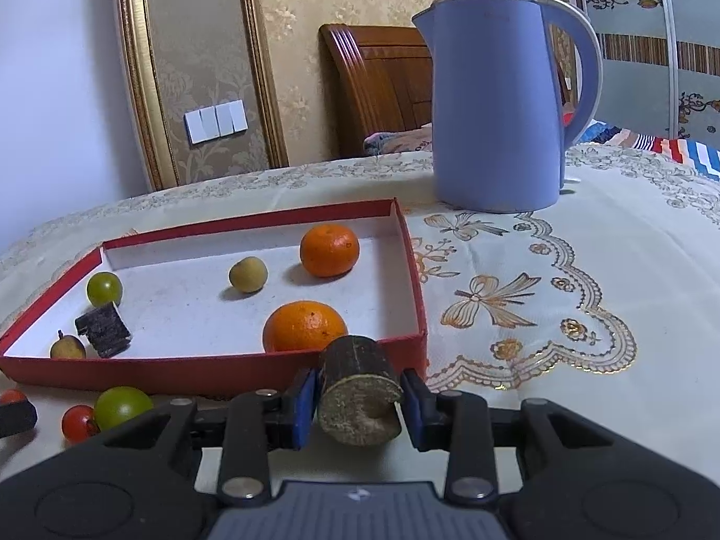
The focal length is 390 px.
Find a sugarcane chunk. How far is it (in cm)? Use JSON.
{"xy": [359, 397], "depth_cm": 12.2}
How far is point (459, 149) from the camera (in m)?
0.382
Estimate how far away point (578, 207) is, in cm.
36.9
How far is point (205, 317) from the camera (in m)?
0.272
